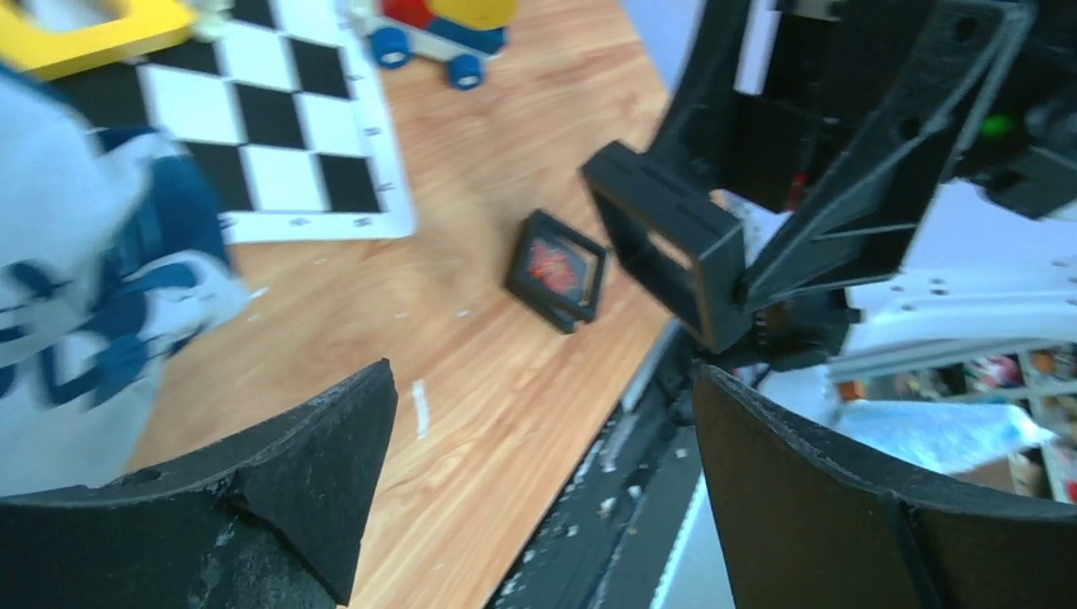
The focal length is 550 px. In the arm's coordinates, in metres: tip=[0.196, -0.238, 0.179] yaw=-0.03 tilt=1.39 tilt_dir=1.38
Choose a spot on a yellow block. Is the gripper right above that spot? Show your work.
Yellow block: pixel (46, 53)
Going straight down, the gripper lands at: (303, 454)
Offset right in the image ≈ -0.138 m
Offset up in the image ≈ 0.130 m
Image right, in the arm's axes = (cos(yaw), sin(yaw)) = (cos(-0.03), sin(-0.03)) = (1.000, -0.030)
Image up, in the arm's axes = (-sin(yaw), cos(yaw)) = (0.030, 1.000)
Move = offset right × image right + offset up × image up = -0.138 × (1.000, -0.030) + 0.130 × (0.030, 1.000) = (-0.134, 0.134) m
New position = tip + move = (0.196, -0.238) + (-0.134, 0.134) = (0.062, -0.104) m
Length of the move = √((-0.134)² + 0.134²) = 0.190 m
Lined up (within 0.02 m)? 0.190 ≥ 0.02, so no
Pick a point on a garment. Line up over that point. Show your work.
Garment: pixel (121, 284)
Going straight down, the gripper lands at: (303, 454)
Offset right in the image ≈ -0.091 m
Offset up in the image ≈ 0.037 m
Image right, in the arm's axes = (cos(yaw), sin(yaw)) = (cos(-0.03), sin(-0.03)) = (1.000, -0.030)
Image up, in the arm's axes = (-sin(yaw), cos(yaw)) = (0.030, 1.000)
Move = offset right × image right + offset up × image up = -0.091 × (1.000, -0.030) + 0.037 × (0.030, 1.000) = (-0.090, 0.040) m
New position = tip + move = (0.196, -0.238) + (-0.090, 0.040) = (0.106, -0.198) m
Length of the move = √((-0.090)² + 0.040²) = 0.098 m
Lined up before moving (within 0.02 m)? 0.098 ≥ 0.02, so no
